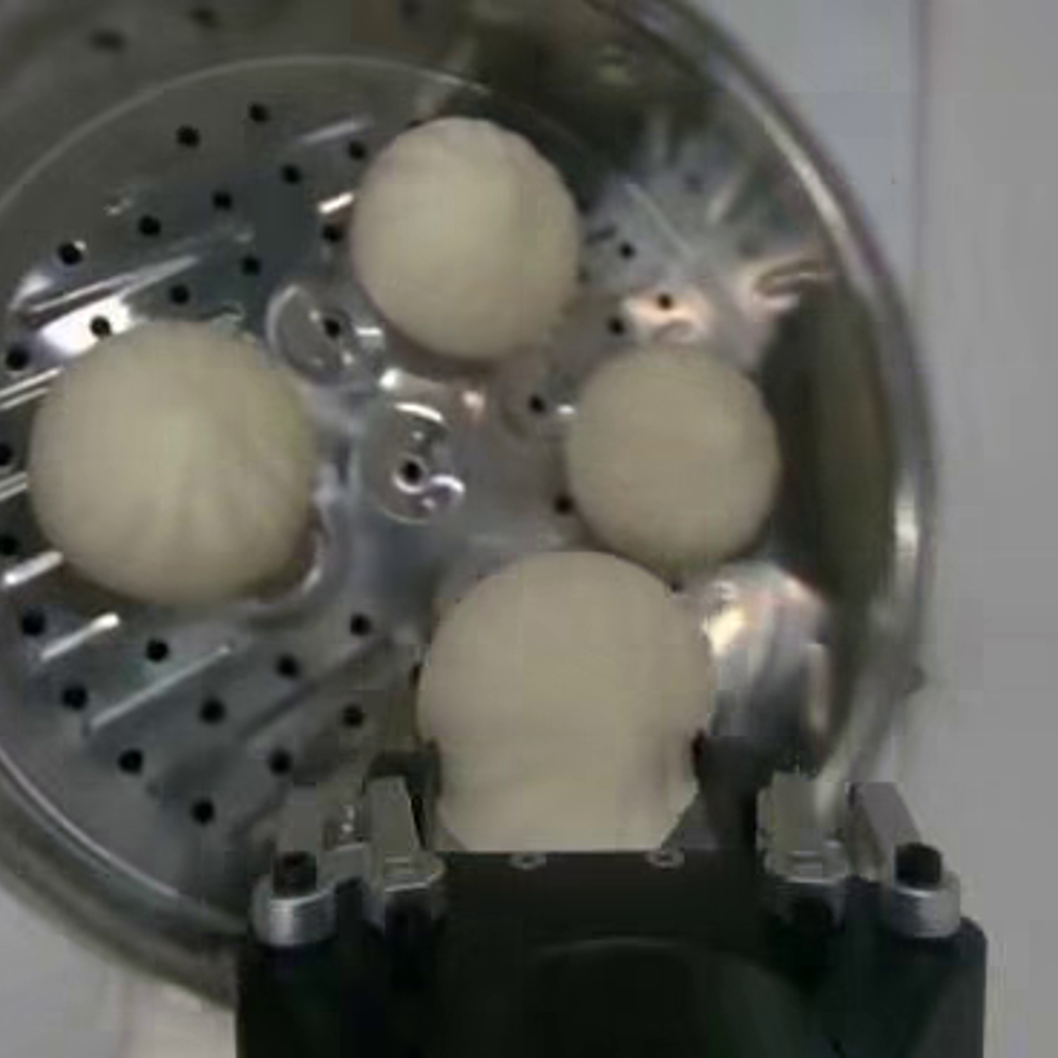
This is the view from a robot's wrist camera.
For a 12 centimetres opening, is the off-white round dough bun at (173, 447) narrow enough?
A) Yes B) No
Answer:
A
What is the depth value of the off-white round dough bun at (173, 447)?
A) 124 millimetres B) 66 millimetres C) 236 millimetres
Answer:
C
